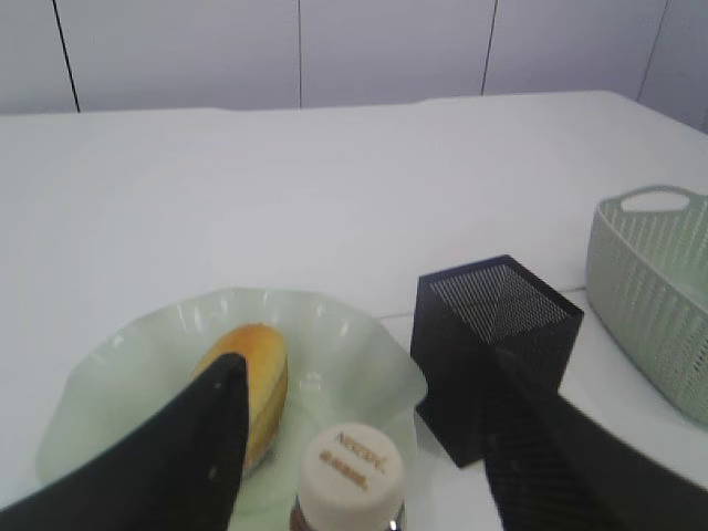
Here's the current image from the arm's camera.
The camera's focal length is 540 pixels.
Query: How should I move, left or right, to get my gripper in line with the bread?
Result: Looks like left.
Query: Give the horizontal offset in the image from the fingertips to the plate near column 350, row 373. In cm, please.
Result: It comes to 0.7 centimeters left.
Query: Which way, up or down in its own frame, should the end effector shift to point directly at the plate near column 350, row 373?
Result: Move the gripper down.
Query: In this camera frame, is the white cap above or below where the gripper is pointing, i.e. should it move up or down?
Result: Down from the camera's view.
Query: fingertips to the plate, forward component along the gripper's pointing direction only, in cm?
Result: About 22.5 centimeters along the axis.
